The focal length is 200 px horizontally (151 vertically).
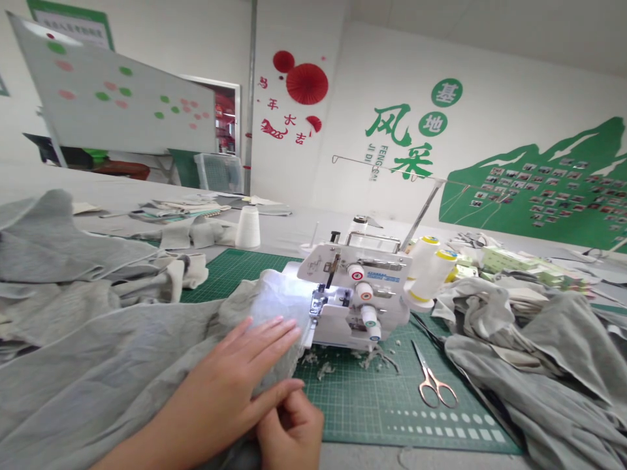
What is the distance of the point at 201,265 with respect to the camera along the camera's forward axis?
22.59 inches

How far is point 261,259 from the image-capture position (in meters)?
0.650

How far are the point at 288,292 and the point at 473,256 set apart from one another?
33.83 inches

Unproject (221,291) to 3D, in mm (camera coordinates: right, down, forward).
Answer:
(-205, 171, 497)

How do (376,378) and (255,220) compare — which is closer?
(376,378)

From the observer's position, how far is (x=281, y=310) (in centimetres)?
31.7

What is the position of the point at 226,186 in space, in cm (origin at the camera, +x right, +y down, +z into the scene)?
(-118.4, -88.7, 301.1)

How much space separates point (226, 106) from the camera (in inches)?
117.61

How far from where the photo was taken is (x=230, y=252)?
26.67 inches

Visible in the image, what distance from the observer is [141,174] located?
13.196ft

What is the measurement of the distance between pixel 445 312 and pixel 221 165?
2.995m

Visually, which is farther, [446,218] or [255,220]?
[446,218]

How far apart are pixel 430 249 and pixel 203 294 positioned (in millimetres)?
485

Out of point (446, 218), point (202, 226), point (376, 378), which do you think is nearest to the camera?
point (376, 378)

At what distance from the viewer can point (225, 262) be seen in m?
0.615

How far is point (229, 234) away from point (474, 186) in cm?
368.0

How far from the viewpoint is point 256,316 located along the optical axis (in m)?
0.303

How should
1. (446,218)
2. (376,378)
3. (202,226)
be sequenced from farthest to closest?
(446,218), (202,226), (376,378)

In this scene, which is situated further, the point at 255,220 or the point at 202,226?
the point at 202,226

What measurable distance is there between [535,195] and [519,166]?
95.6 centimetres

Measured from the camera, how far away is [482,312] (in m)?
0.388

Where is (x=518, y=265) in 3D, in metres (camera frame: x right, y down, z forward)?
(0.709, 0.141, 0.605)

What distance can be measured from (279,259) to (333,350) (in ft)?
1.236
